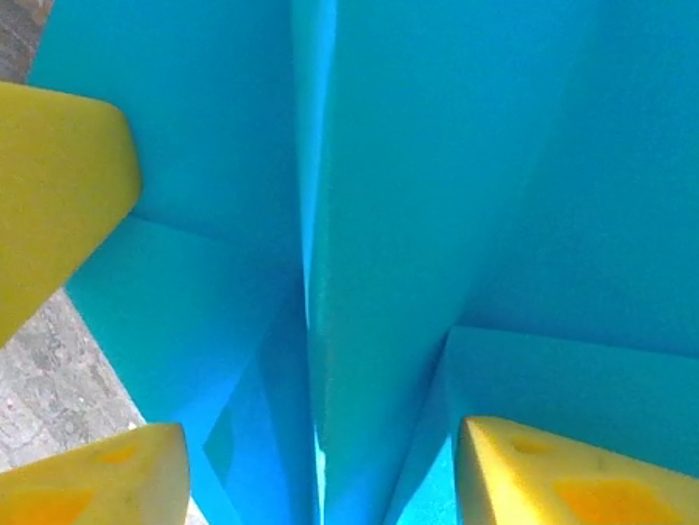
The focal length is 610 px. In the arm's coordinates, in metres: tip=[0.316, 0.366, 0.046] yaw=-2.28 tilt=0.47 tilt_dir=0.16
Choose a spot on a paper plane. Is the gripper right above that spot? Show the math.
Paper plane: at (470, 125)
Going straight down, the gripper lands at: (323, 449)
Gap right in the image ≈ 0.021 m
Gap up in the image ≈ 0.049 m
Image right, in the arm's axes = (cos(yaw), sin(yaw)) = (cos(-2.28), sin(-2.28)) = (-0.651, -0.759)
Image up, in the arm's axes = (-sin(yaw), cos(yaw)) = (0.759, -0.651)
Move = gap right · image right + gap up · image up = 0.021 · (-0.651, -0.759) + 0.049 · (0.759, -0.651) = (0.024, -0.048) m
Target = tip + move = (0.316, 0.366) + (0.024, -0.048) = (0.340, 0.318) m
Distance to move = √(0.024² + (-0.048)²) = 0.054 m
Lined up (within 0.02 m)? 0.054 ≥ 0.02, so no
